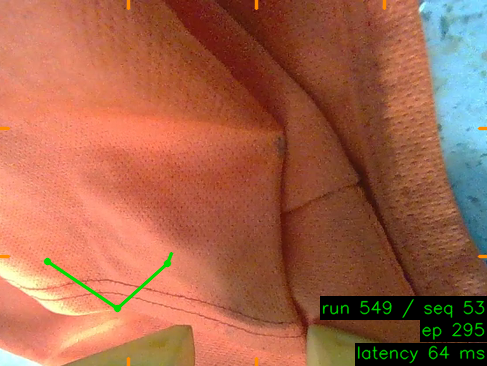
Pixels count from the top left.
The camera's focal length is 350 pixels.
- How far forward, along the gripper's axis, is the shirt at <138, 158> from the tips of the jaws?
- approx. 2.7 centimetres
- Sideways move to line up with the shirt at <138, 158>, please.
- 3.2 centimetres to the left
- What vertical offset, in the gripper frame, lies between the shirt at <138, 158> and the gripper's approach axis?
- 4.3 centimetres up
